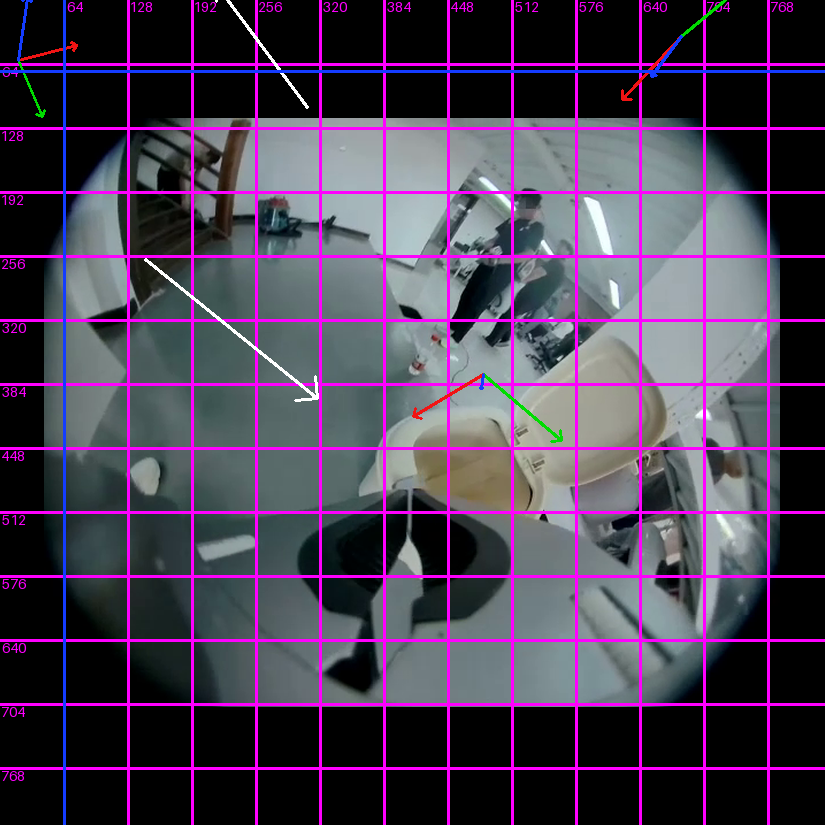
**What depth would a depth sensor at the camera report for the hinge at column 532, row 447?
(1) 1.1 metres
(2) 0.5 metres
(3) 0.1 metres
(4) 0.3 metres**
4

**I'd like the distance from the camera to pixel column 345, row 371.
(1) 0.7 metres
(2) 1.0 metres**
1

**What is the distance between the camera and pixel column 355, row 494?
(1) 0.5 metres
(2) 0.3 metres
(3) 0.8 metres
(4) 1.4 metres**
1

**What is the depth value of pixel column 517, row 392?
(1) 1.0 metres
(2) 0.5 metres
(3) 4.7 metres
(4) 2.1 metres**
4

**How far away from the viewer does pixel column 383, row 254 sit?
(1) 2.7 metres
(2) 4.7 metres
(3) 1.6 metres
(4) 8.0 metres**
1

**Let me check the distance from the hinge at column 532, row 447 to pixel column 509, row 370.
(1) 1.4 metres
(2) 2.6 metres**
2

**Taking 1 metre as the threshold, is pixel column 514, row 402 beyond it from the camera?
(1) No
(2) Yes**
2

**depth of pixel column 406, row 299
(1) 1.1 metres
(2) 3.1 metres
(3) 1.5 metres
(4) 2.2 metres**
4

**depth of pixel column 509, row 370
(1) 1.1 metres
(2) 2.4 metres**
2

